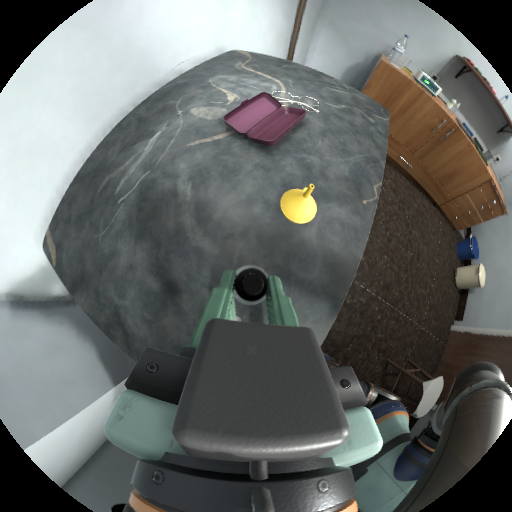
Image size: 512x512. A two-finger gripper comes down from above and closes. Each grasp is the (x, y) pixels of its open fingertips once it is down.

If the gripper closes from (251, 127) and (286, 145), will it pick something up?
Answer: Yes

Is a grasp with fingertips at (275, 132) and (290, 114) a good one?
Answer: No

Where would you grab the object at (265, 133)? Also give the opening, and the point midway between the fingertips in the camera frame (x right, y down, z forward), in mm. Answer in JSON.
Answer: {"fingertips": [[264, 117], [298, 133]], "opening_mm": 86, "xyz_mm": [55, -284, 322]}

